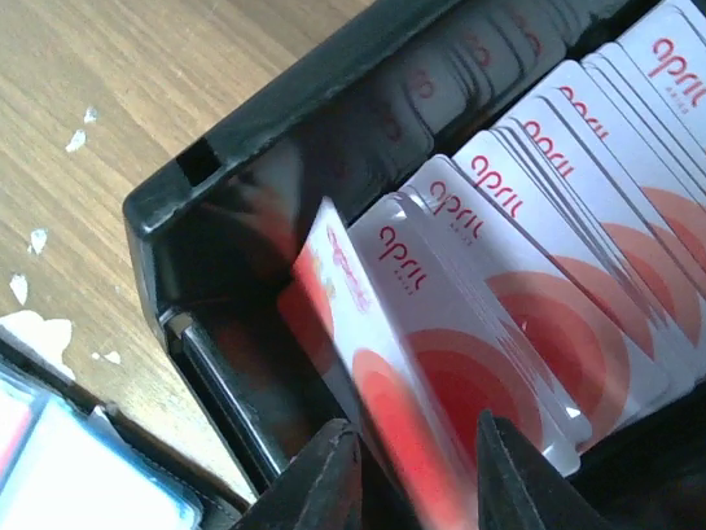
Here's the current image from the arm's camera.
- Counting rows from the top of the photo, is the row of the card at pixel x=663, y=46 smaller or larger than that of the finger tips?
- smaller
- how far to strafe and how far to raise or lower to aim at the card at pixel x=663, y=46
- right 6.4 centimetres; up 6.7 centimetres
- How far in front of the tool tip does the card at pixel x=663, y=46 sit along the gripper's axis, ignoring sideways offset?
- 7.2 centimetres
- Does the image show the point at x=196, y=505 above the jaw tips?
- no
